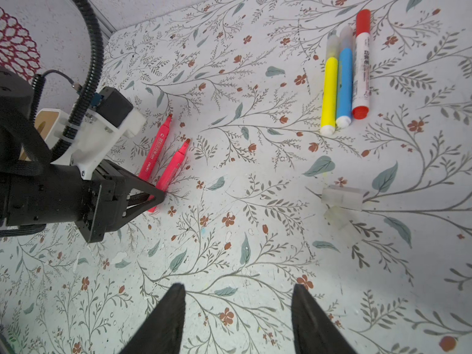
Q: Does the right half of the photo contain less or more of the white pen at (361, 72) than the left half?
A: more
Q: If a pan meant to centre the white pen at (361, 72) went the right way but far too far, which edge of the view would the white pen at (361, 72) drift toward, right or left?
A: left
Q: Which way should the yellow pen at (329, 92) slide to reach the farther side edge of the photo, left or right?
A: left
